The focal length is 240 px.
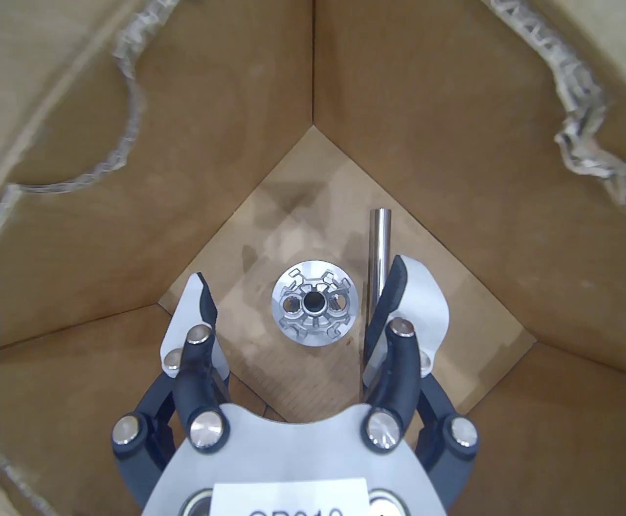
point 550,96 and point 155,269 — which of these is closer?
point 550,96

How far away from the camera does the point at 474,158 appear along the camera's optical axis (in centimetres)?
11.1

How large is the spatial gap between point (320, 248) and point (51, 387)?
0.185 metres

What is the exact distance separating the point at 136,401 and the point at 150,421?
0.086 meters

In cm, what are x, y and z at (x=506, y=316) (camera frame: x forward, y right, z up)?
(21.1, 18.1, -5.7)

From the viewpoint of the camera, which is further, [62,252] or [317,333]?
[317,333]

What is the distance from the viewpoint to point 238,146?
0.149 meters

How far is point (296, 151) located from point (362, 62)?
10.9 cm

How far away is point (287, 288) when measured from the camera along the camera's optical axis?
0.524ft

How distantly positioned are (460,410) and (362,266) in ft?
0.529

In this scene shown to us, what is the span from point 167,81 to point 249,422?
0.116 m

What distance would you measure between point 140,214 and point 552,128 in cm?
18.0

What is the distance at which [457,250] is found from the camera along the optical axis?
0.651 feet

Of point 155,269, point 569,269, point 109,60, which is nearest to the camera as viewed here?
point 109,60

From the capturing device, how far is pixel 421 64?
0.302 feet

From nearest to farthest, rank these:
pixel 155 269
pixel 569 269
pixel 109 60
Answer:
pixel 109 60 < pixel 569 269 < pixel 155 269

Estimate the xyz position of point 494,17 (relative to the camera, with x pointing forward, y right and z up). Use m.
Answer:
(0.061, 0.054, 0.069)

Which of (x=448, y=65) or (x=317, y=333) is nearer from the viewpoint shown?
(x=448, y=65)

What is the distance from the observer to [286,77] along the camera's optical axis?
0.437 ft

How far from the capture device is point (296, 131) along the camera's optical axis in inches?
7.72

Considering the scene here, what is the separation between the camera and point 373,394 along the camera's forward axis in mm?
68

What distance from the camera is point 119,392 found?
129 millimetres

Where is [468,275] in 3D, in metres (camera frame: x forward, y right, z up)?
(0.210, 0.143, -0.020)
